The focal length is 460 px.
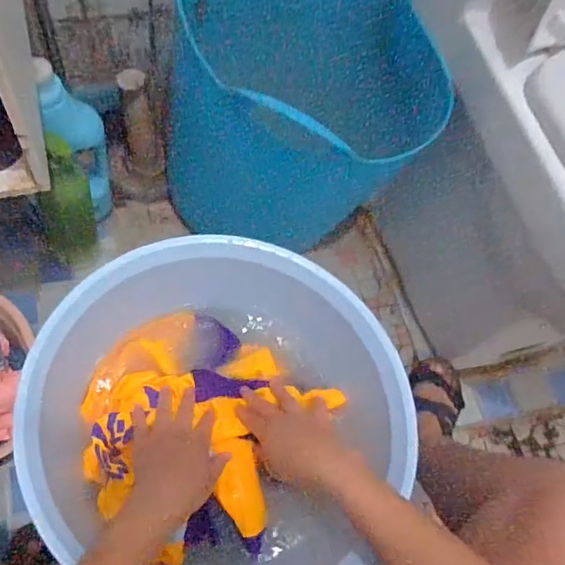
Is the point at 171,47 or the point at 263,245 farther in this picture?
the point at 171,47

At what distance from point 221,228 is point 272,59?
0.306m

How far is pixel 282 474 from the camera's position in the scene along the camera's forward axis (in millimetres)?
517

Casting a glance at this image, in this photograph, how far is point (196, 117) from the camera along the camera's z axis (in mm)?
896

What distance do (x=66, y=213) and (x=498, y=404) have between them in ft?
2.754

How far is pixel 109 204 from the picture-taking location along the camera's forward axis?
2.824 feet

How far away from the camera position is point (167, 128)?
2.945ft

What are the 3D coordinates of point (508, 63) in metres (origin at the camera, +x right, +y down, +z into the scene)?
(0.256, -0.250, 0.645)

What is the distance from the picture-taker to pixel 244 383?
564 millimetres

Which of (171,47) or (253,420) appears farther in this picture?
(171,47)

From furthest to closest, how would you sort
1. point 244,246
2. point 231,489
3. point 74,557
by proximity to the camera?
1. point 244,246
2. point 231,489
3. point 74,557

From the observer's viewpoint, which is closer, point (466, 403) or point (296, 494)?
point (296, 494)

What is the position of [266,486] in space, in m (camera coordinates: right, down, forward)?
(-0.021, 0.236, 0.511)

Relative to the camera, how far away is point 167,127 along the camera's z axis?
89.7 centimetres

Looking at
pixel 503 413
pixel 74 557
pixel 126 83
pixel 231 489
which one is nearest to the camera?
pixel 74 557

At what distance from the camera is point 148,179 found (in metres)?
0.910

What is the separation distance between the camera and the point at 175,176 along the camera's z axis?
36.41 inches

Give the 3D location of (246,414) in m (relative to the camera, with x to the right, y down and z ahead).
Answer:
(-0.046, 0.159, 0.537)

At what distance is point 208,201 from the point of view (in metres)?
0.947

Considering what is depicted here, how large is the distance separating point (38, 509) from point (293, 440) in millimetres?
282

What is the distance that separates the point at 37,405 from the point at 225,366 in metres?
0.232

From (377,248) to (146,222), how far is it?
1.530 feet

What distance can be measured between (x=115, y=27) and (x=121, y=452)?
0.734 m
